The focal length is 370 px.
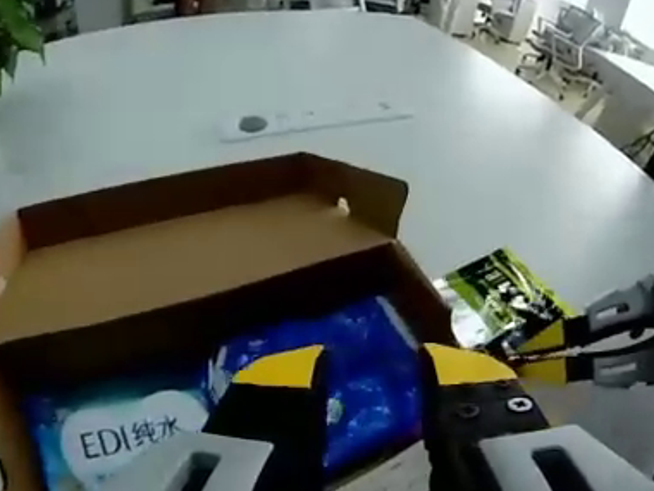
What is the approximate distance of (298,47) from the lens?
670 millimetres

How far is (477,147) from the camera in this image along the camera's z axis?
49.0cm

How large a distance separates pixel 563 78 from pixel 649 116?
77.03 inches

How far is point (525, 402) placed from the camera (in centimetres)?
6.9

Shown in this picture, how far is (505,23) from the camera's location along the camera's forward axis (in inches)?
139.42

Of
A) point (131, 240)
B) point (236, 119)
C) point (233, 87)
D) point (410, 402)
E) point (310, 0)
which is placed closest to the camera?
point (410, 402)

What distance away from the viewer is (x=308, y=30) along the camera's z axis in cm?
75.6

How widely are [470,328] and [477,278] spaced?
5.8 centimetres

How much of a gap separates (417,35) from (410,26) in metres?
0.08

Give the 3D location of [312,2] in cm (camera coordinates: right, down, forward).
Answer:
(-15.2, -167.5, 213.6)

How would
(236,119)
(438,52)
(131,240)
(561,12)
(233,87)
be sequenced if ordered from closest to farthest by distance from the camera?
(131,240), (236,119), (233,87), (438,52), (561,12)

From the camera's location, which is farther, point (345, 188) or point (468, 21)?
point (468, 21)

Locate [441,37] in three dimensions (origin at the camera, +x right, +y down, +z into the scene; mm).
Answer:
(318, -590, 876)

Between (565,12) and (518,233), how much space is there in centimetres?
433.5

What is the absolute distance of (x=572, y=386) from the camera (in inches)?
10.04

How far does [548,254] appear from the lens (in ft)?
1.18

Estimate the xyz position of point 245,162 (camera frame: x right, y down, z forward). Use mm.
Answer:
(-77, -74, 325)

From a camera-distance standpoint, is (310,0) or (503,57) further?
(503,57)

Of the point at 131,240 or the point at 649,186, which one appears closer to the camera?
the point at 131,240

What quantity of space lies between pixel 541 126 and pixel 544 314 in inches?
17.53

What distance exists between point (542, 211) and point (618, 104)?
196.2 centimetres

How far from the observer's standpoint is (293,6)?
2355 millimetres

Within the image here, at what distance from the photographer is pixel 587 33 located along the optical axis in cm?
257.5
